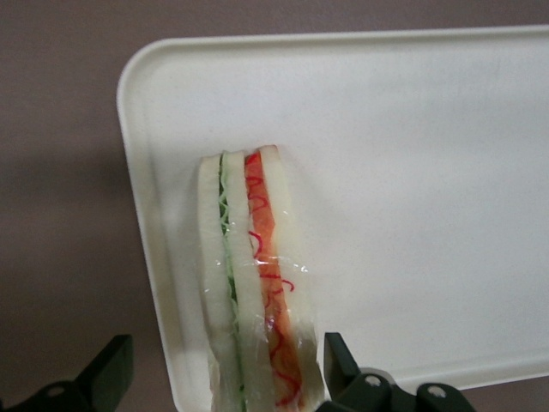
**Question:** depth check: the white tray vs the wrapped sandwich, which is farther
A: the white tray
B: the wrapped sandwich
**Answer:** A: the white tray

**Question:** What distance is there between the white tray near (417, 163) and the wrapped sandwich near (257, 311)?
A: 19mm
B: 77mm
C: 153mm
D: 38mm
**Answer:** C: 153mm

